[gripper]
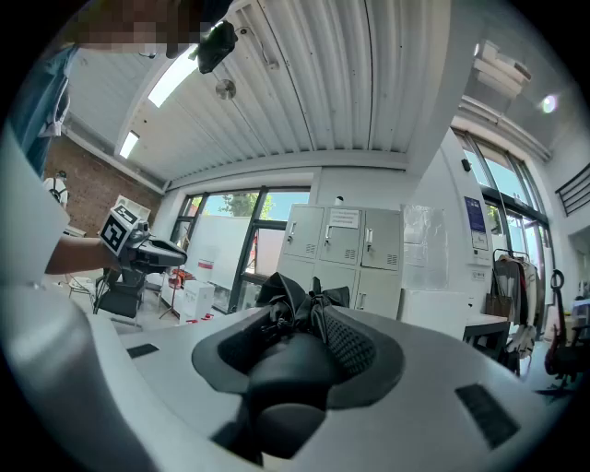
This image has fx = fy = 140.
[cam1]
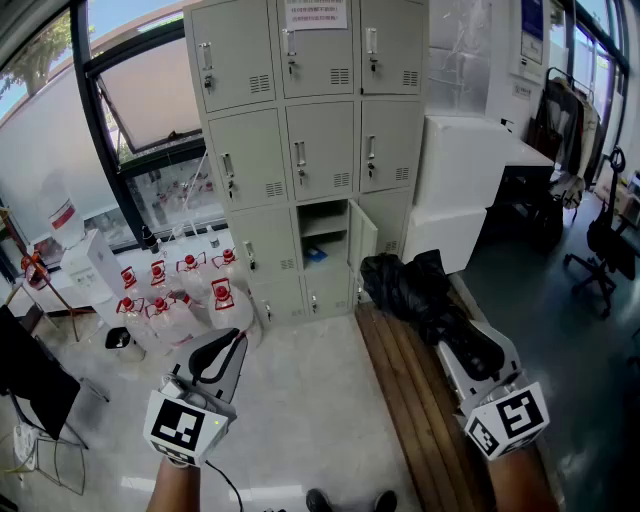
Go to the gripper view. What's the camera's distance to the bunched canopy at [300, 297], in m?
0.11 metres

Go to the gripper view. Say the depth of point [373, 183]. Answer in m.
1.62 metres

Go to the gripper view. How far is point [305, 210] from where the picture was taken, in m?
1.20 metres

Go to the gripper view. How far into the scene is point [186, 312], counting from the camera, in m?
1.41 metres

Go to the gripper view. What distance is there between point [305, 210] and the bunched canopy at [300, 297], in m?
1.12 metres

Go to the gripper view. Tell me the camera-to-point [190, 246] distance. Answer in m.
2.69 metres

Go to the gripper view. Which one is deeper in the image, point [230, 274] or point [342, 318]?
Point [230, 274]

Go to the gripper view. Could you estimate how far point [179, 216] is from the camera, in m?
3.21 metres

